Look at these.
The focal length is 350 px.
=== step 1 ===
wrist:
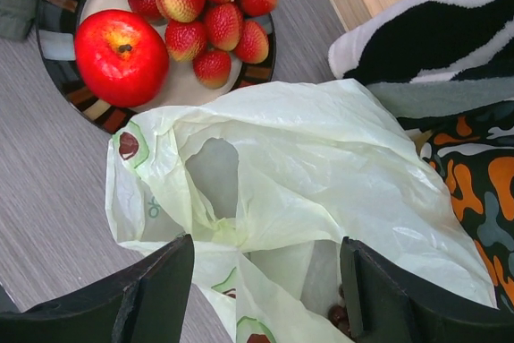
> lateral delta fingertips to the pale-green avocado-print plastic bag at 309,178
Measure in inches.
right by 1.2
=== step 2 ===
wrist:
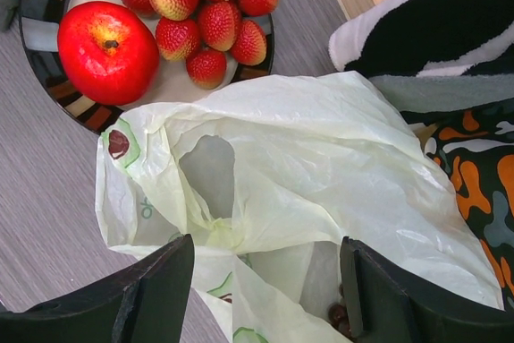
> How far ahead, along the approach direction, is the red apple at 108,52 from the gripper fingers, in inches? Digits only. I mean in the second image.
7.0
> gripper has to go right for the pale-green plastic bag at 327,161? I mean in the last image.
yes
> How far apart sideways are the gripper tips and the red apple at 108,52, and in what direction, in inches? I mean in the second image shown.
left by 4.9
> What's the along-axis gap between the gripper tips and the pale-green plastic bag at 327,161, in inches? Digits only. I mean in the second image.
4.8
